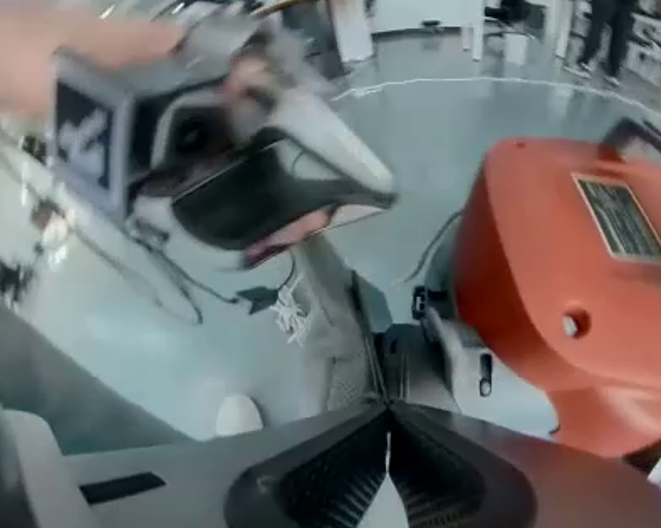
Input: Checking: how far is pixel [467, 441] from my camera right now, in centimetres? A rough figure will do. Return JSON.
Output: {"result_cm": 6}
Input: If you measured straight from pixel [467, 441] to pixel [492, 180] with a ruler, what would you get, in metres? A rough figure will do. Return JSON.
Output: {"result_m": 0.12}
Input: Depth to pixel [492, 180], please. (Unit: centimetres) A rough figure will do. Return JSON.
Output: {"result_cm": 11}
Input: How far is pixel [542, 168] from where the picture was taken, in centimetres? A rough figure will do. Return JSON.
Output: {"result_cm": 11}
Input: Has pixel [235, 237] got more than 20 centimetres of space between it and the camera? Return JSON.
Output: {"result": false}
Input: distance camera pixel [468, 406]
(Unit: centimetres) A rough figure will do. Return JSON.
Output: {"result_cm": 10}
